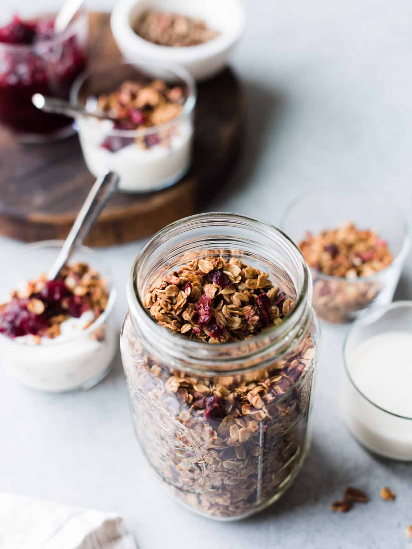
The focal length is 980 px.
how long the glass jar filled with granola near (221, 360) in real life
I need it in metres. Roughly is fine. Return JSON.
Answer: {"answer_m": 0.15}
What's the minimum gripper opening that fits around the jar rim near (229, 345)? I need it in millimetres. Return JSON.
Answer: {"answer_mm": 88}
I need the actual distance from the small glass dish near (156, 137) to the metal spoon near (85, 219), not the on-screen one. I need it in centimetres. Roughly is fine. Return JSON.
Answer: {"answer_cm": 10}
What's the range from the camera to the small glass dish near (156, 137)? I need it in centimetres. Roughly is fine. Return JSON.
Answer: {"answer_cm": 66}
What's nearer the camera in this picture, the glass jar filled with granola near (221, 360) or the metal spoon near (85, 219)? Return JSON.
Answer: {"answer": "glass jar filled with granola"}
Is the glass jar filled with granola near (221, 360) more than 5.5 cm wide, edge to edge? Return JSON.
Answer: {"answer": true}
